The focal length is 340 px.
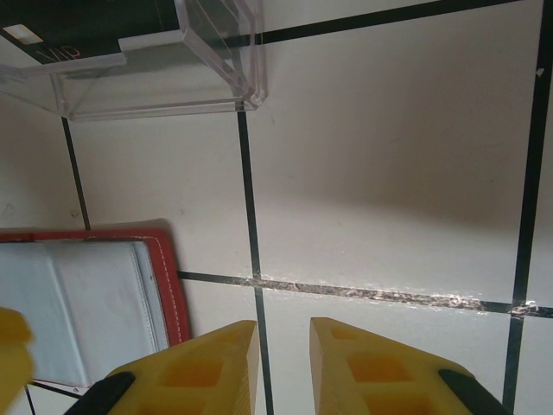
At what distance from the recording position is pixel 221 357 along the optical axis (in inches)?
2.71

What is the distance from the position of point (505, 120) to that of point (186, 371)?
0.115 metres

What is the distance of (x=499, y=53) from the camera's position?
0.334ft

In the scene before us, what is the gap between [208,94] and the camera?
139 millimetres

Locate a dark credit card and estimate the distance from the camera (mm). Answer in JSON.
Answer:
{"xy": [78, 30], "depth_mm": 119}

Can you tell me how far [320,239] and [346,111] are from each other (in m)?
0.050

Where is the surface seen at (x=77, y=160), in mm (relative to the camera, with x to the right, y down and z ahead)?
(-103, -26, 175)

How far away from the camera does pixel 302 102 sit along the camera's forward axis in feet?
0.416

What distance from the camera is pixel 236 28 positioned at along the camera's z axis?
0.417 feet

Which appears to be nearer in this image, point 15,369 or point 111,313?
point 15,369

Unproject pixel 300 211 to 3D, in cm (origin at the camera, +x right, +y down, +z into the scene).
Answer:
(1.0, 0.0, 13.8)

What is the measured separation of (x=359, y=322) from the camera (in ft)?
0.463

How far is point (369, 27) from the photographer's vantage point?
0.113 metres

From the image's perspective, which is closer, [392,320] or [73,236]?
[392,320]

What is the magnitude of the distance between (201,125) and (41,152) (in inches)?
4.09

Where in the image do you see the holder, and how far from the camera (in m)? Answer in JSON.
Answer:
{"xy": [95, 298], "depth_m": 0.184}

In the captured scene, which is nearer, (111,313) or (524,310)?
(524,310)

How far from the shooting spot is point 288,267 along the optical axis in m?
0.147

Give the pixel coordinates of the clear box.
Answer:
(164,60)
